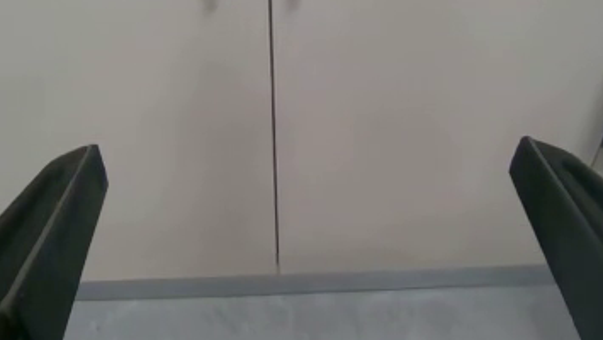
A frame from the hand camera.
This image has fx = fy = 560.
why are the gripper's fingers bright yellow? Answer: they aren't yellow, the gripper's fingers are dark grey or black.
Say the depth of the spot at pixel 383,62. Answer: 60.9 centimeters from the camera.
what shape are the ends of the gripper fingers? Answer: tapered and angular
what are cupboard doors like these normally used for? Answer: closing off storage space
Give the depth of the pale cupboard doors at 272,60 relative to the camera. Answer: Depth: 60.0 centimeters.
